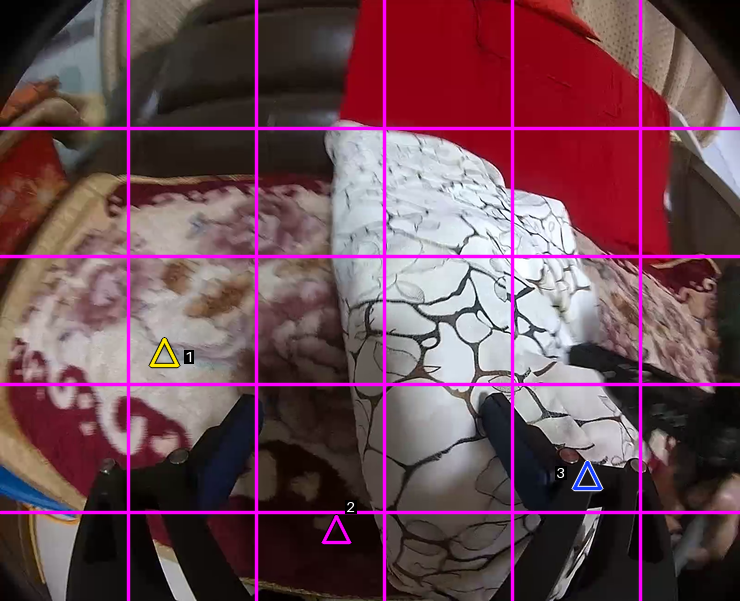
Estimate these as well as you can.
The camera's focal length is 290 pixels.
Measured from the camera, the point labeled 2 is fourteen centimetres away.
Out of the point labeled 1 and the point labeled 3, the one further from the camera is the point labeled 1.
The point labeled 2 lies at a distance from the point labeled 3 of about fifteen centimetres.
